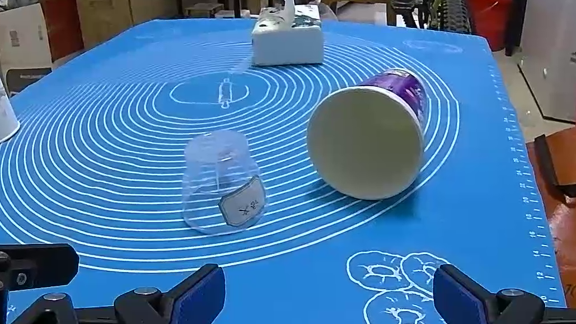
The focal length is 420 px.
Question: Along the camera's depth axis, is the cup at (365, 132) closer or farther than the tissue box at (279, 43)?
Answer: closer

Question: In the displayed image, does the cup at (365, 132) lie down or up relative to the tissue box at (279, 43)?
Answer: down

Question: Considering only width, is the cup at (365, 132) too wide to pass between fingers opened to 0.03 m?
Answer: Yep

